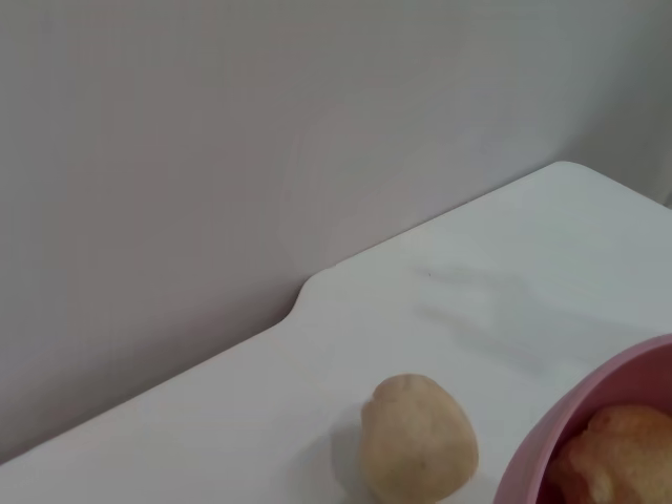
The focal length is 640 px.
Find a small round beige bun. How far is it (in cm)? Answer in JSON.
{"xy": [419, 437], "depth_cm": 29.5}
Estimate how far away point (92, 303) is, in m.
0.322
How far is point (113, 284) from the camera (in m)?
0.325
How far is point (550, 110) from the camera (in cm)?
59.6
